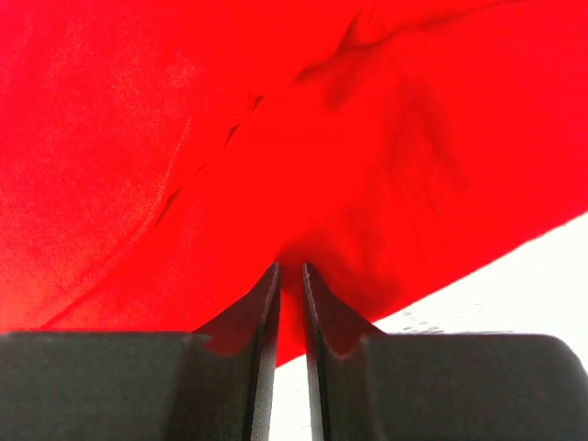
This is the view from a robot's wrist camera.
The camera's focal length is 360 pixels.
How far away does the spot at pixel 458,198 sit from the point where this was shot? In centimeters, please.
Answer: roughly 12.5 centimeters
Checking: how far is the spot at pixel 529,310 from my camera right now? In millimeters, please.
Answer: roughly 136 millimeters
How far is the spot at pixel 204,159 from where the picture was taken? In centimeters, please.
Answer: roughly 14.1 centimeters
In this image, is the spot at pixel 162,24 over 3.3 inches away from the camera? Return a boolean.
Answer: true
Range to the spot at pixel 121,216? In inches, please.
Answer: roughly 6.1 inches
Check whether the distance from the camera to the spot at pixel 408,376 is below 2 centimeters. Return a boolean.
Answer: false
